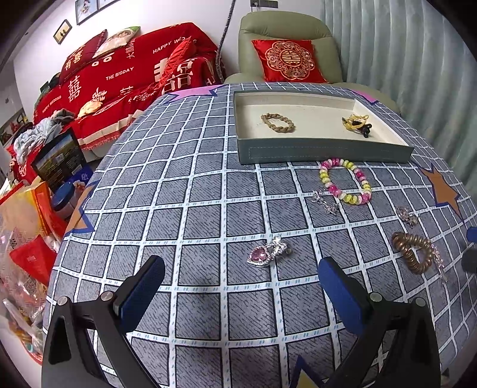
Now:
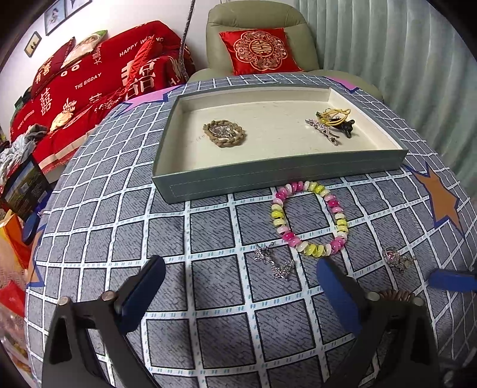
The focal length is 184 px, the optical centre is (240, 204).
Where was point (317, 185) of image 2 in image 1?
[349, 162]
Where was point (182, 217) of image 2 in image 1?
[255, 173]
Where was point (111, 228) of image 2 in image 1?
[186, 179]
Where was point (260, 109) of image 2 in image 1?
[300, 110]
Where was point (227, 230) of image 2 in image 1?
[290, 183]
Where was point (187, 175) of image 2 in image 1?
[266, 141]
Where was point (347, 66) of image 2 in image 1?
[368, 80]
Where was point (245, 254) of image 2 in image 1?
[305, 197]
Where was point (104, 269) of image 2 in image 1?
[180, 208]
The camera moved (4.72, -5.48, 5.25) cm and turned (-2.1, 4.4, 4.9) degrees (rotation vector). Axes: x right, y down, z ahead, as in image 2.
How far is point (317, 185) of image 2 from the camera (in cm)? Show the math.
In image 1: (349, 162)
Lens distortion: too large to triangulate
Depth by eye ≈ 15.8 cm
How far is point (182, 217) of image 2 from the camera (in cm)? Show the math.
In image 1: (255, 173)
Lens distortion: small
Corrected for the turn = (255, 173) rotated by (2.1, -4.4, -4.9) degrees = (238, 166)
Disparity in x = 238 - 182 = 56 px
Pixels from centre = 238 - 240 = -2 px
Depth = (focal length × move right - pixels from centre × move ahead) / disparity = (184 × 4.72 - (-2) × 5.25) / 56 = (868.48 - (-10.5)) / 56 = 878.98 / 56 = 15.7 cm
